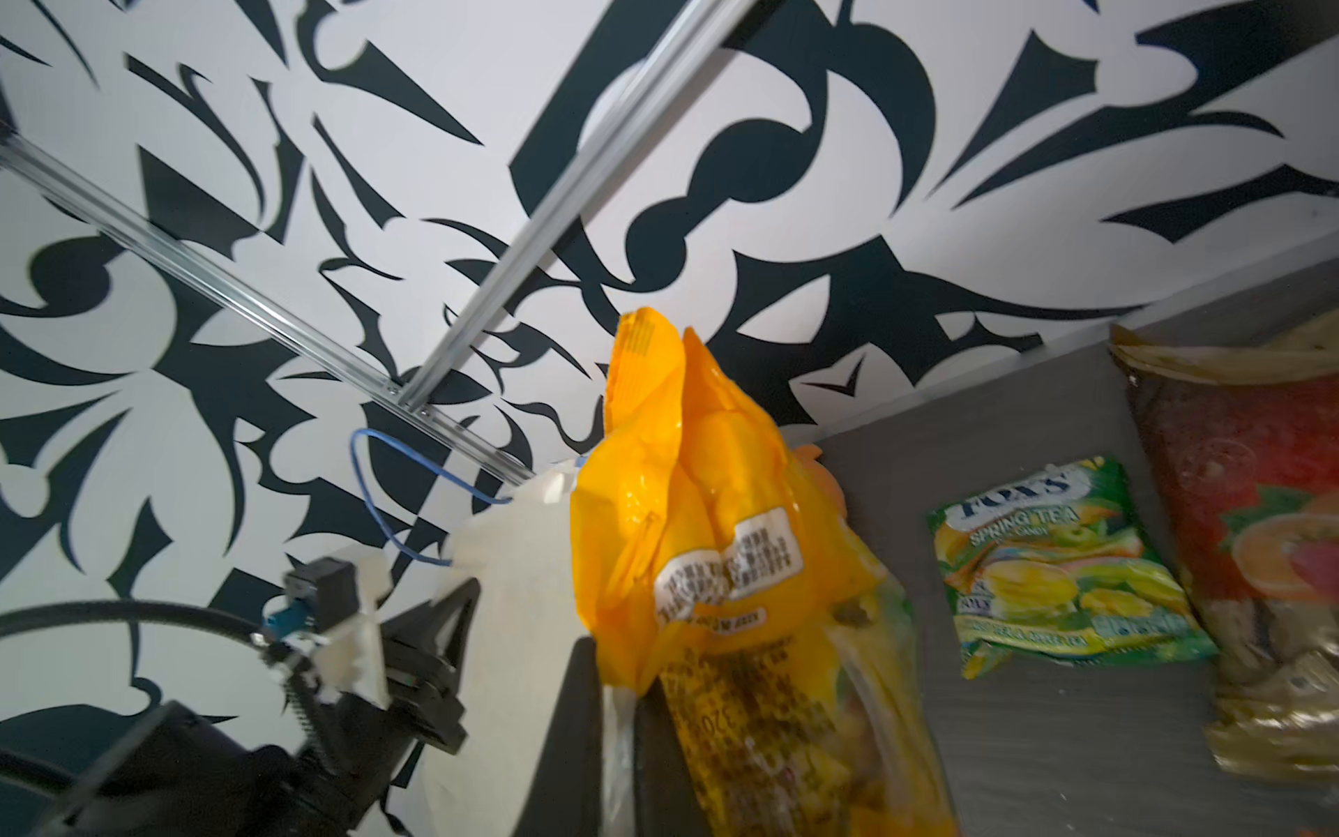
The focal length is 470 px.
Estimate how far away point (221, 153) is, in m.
0.512
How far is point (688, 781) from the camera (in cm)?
6.4
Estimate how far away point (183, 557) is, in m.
0.576
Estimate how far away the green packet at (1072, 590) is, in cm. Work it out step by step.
Physical size: about 13.6 cm
Edge pixels: (1045, 469), (1090, 664)
Apparent size = sqrt((1090 - 1045)^2 + (664 - 469)^2) = 200 px
Depth = focal length * physical size / apparent size = 470 * 13.6 / 200 = 32.0 cm
